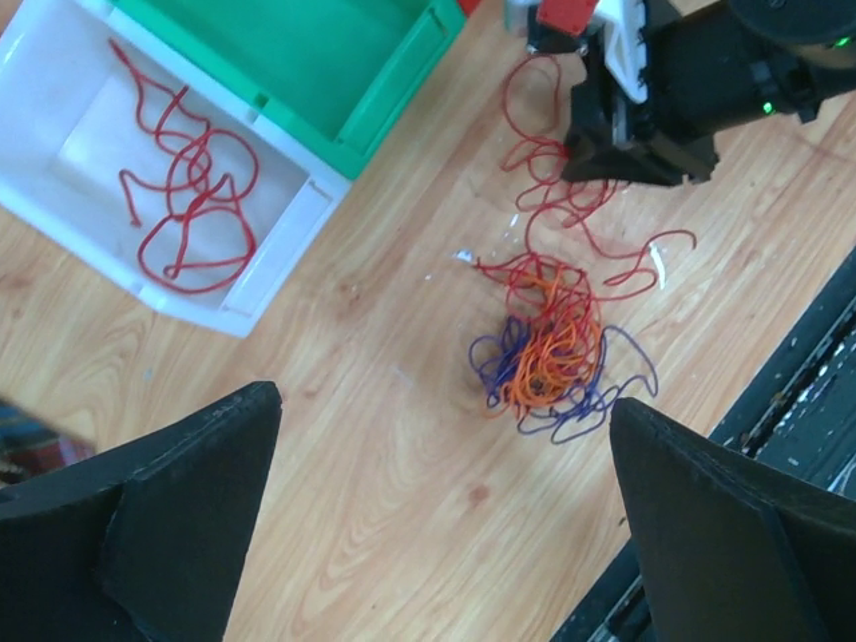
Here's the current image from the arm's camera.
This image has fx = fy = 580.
How far laterally do the gripper fingers have to travel to be aligned with the white bin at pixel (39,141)?
The side offset from the fingertips to the white bin works out to 0.25 m to the left.
How much further along its pointing direction must the tool tip go to reach the level of the white bin?
The white bin lies ahead of the gripper tips, along the gripper axis, by 0.23 m.
